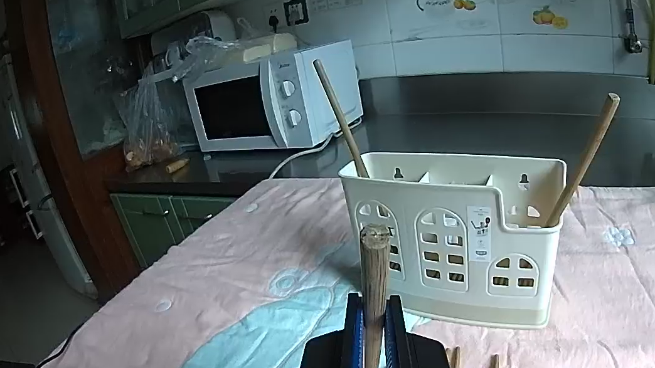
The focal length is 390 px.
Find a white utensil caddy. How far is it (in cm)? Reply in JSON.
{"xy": [465, 268], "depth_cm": 32.4}
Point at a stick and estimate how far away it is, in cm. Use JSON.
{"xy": [583, 166], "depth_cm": 22.4}
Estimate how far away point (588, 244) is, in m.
0.418
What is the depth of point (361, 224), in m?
0.361
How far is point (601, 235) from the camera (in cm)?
42.8
